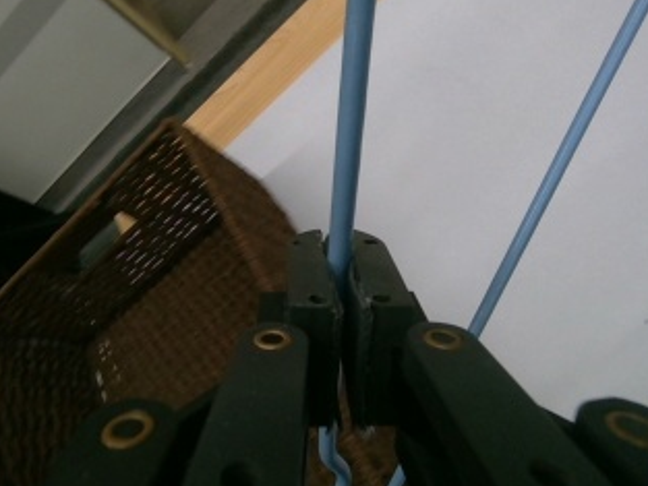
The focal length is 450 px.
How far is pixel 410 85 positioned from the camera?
1.242ft

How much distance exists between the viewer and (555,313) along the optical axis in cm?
29.2

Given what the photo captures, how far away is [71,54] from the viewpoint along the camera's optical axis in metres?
1.18

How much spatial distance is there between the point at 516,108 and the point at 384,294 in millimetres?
305

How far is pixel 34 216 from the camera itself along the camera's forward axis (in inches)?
51.13

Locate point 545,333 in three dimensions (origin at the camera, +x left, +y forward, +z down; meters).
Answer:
(-0.138, 0.292, 0.057)

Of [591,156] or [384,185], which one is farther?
[384,185]

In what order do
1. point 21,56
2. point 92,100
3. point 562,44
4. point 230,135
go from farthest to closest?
point 92,100 → point 21,56 → point 230,135 → point 562,44

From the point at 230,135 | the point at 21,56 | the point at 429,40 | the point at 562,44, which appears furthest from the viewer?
the point at 21,56

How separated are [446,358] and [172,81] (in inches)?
61.29

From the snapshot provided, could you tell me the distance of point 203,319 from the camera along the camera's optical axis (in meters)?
0.40

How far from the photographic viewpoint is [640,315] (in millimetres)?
275

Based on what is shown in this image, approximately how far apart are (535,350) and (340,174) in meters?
0.26

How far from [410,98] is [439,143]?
5.0cm

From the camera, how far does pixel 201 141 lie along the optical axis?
12.63 inches

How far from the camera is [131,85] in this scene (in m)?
1.35

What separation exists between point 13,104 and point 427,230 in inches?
50.45

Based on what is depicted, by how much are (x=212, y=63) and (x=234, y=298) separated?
1.27m

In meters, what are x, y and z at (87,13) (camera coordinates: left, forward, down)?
(0.631, 1.144, -0.616)

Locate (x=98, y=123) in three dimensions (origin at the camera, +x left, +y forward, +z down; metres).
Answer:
(0.708, 1.350, -0.377)

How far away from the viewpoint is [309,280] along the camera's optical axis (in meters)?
0.09

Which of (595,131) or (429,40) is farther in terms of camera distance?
(429,40)

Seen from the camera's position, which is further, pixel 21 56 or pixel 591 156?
pixel 21 56
